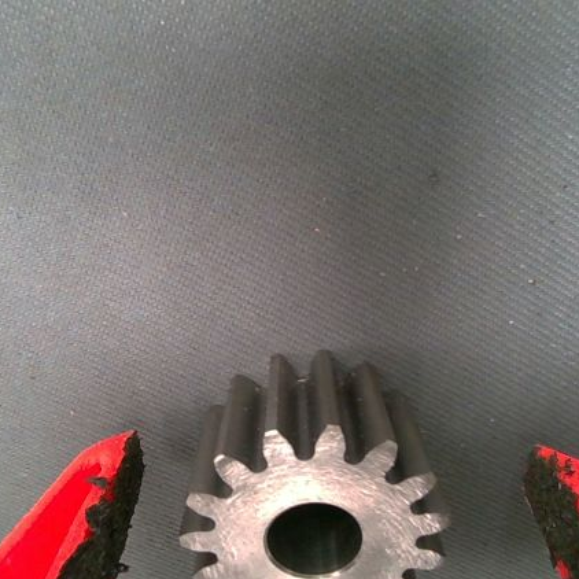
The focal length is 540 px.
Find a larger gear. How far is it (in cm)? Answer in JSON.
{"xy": [313, 515], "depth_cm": 9.3}
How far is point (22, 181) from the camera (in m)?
0.087
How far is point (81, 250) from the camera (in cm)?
9.2
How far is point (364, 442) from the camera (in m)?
0.080
